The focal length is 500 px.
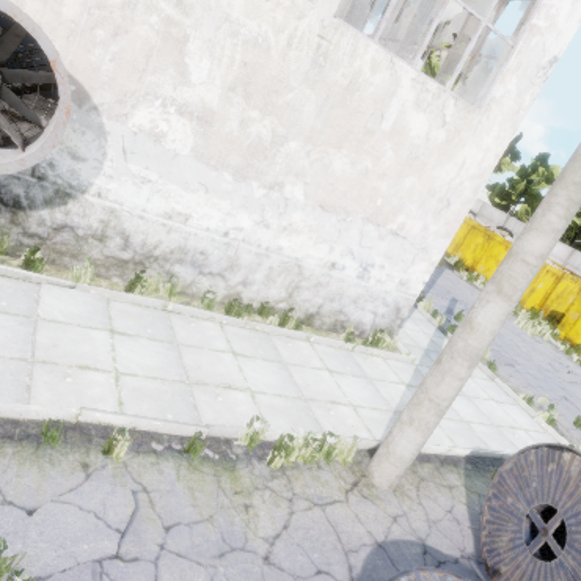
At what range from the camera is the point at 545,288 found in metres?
25.0

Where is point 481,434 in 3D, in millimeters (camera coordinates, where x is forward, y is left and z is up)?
(9877, -3865, -2921)

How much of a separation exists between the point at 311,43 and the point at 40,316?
5851 millimetres

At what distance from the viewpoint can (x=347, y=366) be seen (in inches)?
394

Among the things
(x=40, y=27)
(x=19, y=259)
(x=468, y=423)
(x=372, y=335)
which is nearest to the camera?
(x=40, y=27)

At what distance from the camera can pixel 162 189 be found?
8.50 m

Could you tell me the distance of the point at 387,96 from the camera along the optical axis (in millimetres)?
9068

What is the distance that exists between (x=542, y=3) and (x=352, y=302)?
22.0ft

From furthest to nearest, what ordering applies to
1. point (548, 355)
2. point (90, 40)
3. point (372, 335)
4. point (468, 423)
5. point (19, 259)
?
1. point (548, 355)
2. point (372, 335)
3. point (468, 423)
4. point (19, 259)
5. point (90, 40)

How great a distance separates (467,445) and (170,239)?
6613mm

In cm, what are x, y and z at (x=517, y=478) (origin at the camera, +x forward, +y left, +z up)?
(628, -294, -244)

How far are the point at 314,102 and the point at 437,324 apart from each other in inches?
352

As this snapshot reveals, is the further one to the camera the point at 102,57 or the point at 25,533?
the point at 102,57

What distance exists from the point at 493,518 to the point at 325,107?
6910mm

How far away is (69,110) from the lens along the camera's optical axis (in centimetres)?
694

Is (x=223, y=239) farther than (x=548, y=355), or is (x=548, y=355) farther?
(x=548, y=355)

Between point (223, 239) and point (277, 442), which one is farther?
point (223, 239)

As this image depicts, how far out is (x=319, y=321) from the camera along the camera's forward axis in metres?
11.0

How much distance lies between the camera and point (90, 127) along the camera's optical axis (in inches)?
304

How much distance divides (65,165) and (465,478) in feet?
26.4

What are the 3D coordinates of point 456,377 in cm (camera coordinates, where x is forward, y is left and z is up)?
(625, -211, -112)

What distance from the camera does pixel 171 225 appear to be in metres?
8.84

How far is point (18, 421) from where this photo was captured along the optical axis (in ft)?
17.3
